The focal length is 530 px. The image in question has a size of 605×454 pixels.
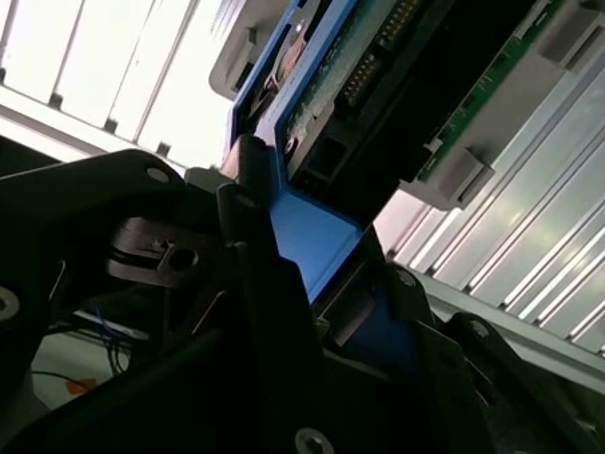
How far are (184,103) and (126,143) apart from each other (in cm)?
5.3

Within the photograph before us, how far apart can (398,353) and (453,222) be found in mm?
339

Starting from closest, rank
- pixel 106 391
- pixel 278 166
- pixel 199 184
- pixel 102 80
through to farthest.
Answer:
pixel 106 391, pixel 199 184, pixel 278 166, pixel 102 80

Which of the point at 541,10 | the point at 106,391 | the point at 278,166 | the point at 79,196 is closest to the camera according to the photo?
the point at 106,391

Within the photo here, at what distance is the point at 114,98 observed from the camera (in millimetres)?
354

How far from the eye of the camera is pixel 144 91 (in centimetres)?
35.3

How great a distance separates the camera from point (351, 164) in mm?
134

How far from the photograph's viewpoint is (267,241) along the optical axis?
0.343ft

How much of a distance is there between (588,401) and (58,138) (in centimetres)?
189.5

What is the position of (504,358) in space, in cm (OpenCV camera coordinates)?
(4.3, 2.8, 11.5)

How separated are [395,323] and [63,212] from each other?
6.8cm

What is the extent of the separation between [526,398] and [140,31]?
315 millimetres

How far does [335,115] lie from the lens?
132mm

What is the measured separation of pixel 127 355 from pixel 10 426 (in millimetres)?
1326

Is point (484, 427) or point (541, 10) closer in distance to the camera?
point (484, 427)

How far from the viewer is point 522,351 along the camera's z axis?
0.500m

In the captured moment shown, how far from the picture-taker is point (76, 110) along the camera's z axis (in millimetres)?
355

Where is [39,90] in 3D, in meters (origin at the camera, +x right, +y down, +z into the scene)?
(-0.179, -0.094, 0.346)

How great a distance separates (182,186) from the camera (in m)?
0.113

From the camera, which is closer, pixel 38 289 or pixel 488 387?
pixel 38 289

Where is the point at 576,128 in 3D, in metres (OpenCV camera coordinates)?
(0.196, -0.070, 0.395)

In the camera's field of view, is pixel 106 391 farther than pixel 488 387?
No

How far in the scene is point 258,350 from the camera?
76 mm
